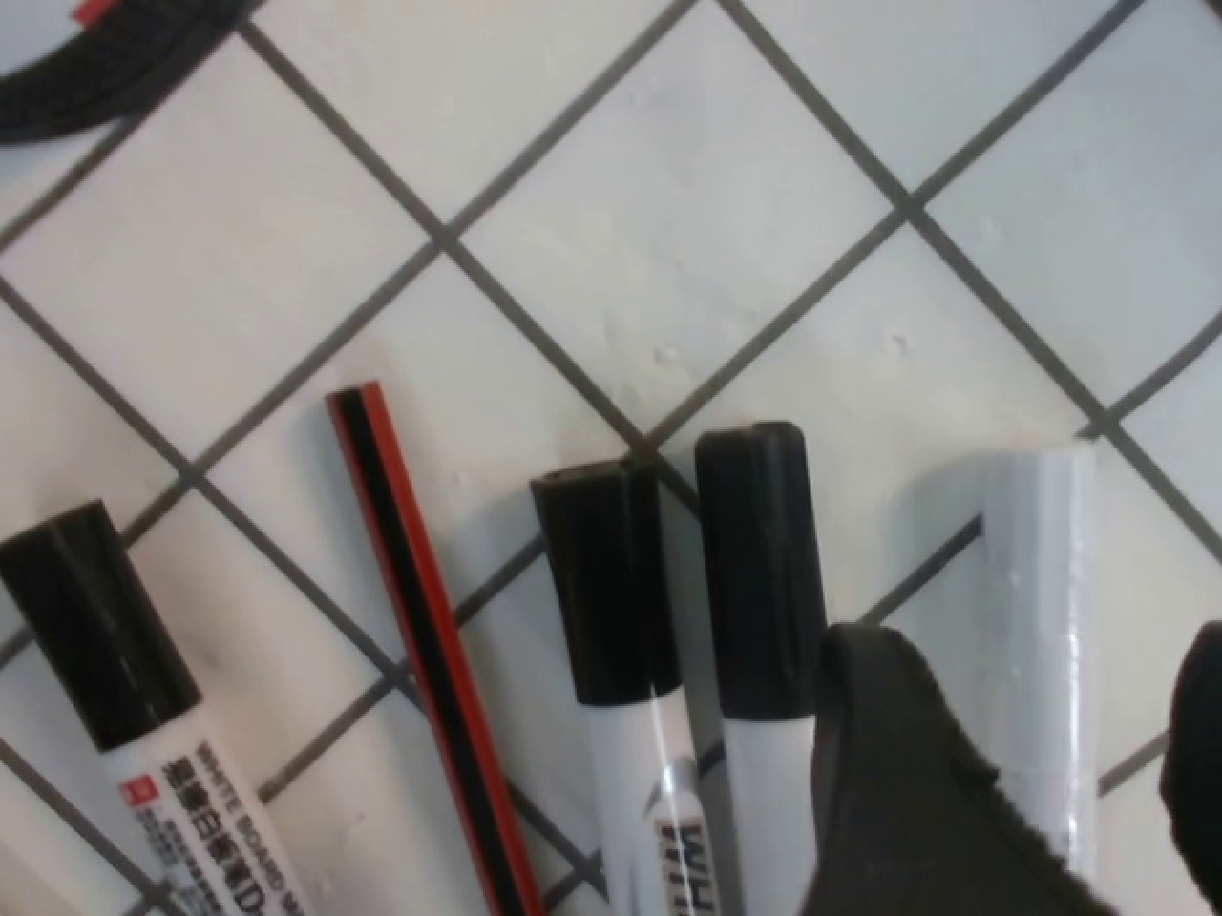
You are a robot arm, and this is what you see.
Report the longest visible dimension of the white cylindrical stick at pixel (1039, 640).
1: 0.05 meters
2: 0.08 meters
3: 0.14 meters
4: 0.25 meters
1
